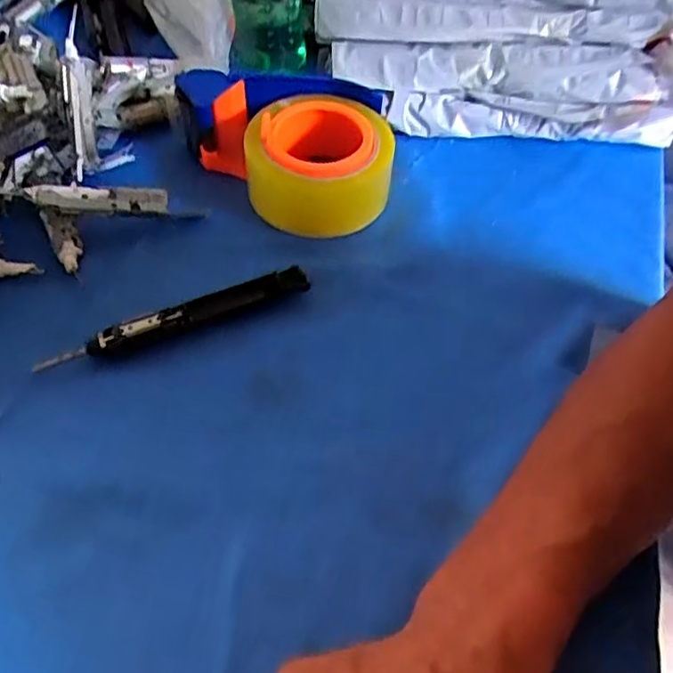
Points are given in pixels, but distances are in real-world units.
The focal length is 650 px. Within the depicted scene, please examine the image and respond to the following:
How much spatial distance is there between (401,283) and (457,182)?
0.385ft

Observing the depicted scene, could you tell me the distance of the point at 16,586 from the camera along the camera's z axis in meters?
0.312

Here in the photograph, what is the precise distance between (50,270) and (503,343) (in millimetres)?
298

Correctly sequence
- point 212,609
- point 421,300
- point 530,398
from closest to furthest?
point 212,609
point 530,398
point 421,300

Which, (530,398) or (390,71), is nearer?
(530,398)

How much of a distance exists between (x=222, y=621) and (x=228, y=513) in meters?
0.052

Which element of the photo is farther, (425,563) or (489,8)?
(489,8)

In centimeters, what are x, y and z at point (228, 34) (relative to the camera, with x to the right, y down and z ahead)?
(-8.9, -24.8, 53.4)

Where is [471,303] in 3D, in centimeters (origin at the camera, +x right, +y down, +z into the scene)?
(9.0, -2.2, 43.2)

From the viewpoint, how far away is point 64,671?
0.290 m

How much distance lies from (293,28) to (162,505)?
40.3cm

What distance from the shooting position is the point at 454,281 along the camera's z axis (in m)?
0.443

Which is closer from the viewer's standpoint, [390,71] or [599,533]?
[599,533]

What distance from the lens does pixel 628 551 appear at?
29.1cm

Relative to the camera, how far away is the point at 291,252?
44.8cm

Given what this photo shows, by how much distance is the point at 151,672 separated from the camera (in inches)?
11.43

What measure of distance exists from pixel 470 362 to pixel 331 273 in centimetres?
10.6

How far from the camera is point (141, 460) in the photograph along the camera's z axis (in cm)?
34.6

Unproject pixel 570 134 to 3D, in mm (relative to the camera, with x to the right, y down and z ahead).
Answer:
(186, -160, 516)

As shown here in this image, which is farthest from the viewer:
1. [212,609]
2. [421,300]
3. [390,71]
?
[390,71]

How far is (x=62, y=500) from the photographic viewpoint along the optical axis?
33.6 centimetres

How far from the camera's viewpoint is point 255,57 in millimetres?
557

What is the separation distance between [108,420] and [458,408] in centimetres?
19.9
